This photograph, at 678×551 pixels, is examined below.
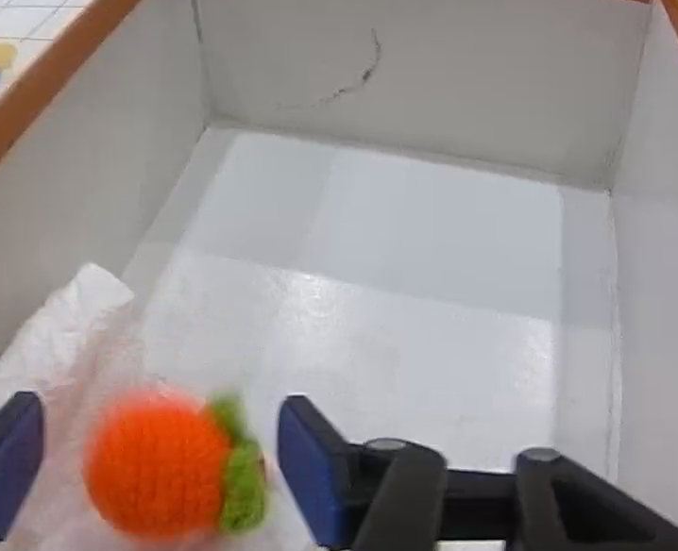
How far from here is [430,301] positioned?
0.918 feet

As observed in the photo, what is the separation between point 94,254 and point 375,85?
0.150 m

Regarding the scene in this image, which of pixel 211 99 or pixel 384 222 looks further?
pixel 211 99

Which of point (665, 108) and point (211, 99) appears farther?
point (211, 99)

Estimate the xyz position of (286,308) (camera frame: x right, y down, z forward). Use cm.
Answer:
(-2.0, 1.3, 27.6)

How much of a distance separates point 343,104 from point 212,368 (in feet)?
0.480

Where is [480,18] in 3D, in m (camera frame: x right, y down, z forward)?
(0.064, -0.106, 0.285)

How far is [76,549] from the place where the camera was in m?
0.186

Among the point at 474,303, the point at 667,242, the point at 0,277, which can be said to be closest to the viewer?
the point at 0,277

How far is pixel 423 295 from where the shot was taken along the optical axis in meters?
0.281

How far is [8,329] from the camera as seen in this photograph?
20.1cm

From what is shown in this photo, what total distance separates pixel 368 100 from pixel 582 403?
6.60 inches

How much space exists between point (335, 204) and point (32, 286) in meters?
0.146

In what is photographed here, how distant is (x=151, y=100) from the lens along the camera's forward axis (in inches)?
10.98

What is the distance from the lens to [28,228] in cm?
20.5

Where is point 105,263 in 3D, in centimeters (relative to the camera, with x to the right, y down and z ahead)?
(-9.0, -0.4, 26.4)

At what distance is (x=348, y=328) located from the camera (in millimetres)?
271

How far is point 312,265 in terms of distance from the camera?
0.955 ft

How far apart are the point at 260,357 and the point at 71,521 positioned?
0.096 metres

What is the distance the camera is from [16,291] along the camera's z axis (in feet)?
0.666

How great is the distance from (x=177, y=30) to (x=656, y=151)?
0.206m

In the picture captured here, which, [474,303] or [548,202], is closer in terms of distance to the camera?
[474,303]

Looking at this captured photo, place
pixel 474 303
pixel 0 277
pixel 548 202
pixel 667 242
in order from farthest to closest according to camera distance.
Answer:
pixel 548 202 → pixel 474 303 → pixel 667 242 → pixel 0 277
